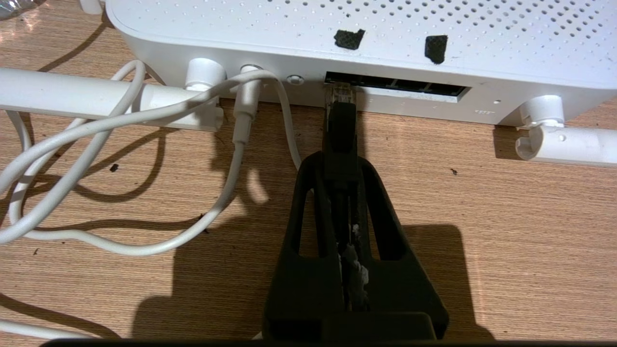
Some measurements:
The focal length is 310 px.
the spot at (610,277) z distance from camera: 12.8 centimeters.
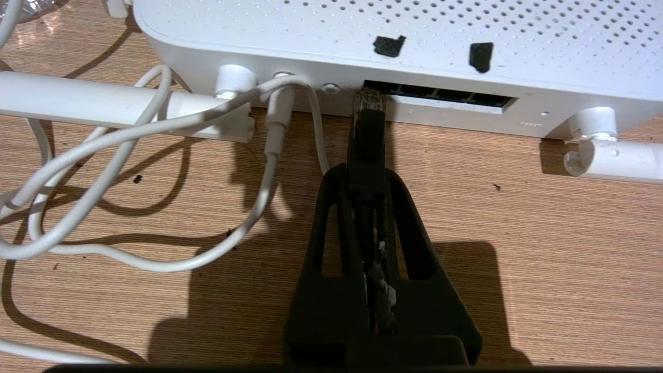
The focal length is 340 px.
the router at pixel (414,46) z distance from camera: 10.8 centimeters.
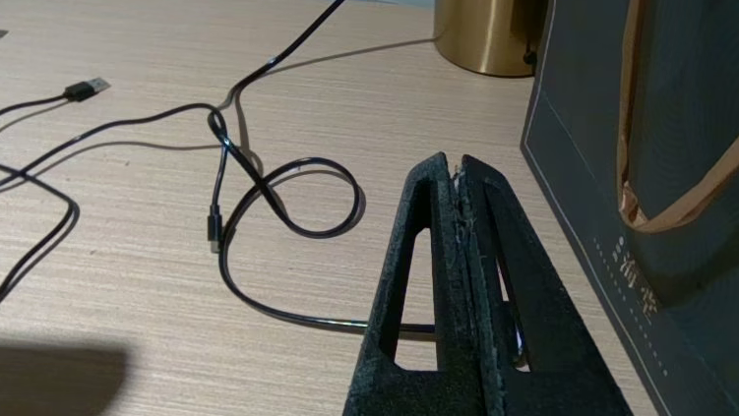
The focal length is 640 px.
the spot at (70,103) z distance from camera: 50.5 centimeters.
